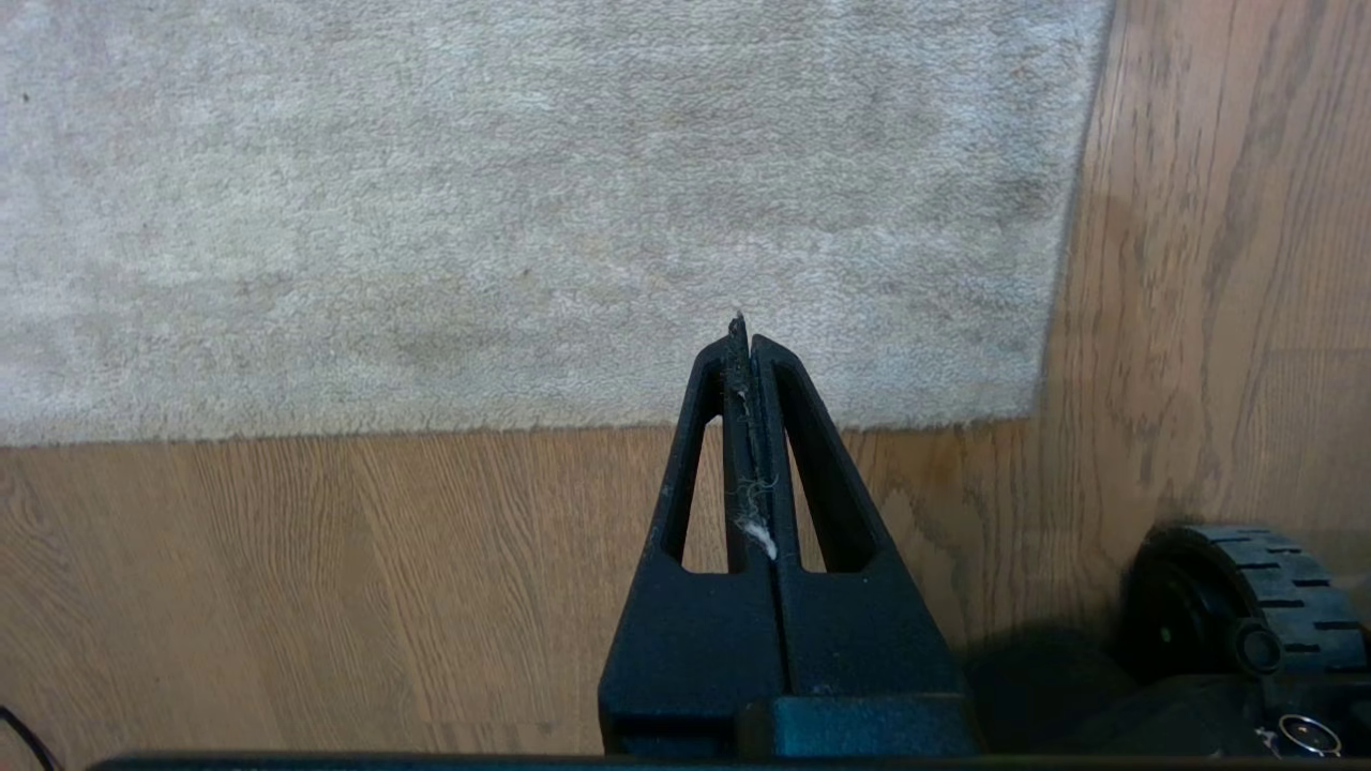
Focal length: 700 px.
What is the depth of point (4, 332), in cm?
49.4
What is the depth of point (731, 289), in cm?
44.9
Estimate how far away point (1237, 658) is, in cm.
40.2
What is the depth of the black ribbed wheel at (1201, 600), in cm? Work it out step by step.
Real size ≈ 13.8 cm
Edge pixels: (1124, 604), (1343, 595)
Size in the image = √((1343 - 1124)² + (604 - 595)²) = 219 px
Depth = focal length × real size / size in the image = 700 × 13.8 / 219 = 44.1 cm
